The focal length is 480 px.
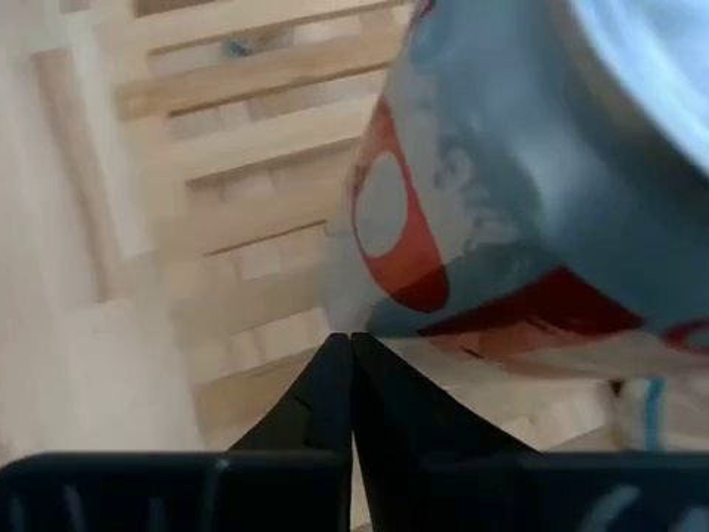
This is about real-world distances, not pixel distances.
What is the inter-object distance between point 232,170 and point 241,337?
2.25 inches

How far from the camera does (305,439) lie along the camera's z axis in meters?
0.060

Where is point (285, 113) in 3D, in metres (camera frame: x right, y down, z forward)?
(-0.025, -0.055, 0.172)

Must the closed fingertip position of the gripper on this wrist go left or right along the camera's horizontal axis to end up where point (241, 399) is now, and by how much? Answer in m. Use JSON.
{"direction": "left", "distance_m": 0.034}

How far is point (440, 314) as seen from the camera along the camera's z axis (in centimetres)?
9.3

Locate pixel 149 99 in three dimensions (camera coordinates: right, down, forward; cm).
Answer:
(-7.2, -5.8, 16.2)

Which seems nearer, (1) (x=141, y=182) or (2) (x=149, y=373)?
(1) (x=141, y=182)

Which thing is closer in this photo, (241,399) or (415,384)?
(415,384)

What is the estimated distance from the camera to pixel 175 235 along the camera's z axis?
0.151 m

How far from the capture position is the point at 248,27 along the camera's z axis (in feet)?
0.581

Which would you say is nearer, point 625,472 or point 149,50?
point 625,472

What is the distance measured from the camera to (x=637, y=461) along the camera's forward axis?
1.45 inches

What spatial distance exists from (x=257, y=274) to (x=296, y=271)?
0.041ft

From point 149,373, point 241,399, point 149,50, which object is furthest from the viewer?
point 149,373

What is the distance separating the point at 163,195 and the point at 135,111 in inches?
1.32

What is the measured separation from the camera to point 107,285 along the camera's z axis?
0.986 feet

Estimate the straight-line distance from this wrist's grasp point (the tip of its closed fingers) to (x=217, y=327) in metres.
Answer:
0.056

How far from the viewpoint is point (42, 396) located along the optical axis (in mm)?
275

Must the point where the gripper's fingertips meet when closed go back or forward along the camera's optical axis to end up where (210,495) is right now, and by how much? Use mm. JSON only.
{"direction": "back", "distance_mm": 75}

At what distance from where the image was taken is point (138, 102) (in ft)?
0.527

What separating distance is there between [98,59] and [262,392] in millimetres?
324

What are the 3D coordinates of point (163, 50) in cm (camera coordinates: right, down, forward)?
(-7.0, -7.9, 17.0)

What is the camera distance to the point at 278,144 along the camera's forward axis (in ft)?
0.545

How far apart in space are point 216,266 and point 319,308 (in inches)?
1.41

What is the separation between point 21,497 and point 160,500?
0.034ft

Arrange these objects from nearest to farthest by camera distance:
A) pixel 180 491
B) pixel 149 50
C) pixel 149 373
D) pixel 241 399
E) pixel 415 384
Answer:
pixel 180 491 < pixel 415 384 < pixel 241 399 < pixel 149 50 < pixel 149 373

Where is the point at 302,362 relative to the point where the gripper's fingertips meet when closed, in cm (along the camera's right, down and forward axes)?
(-1.7, 1.1, 3.9)
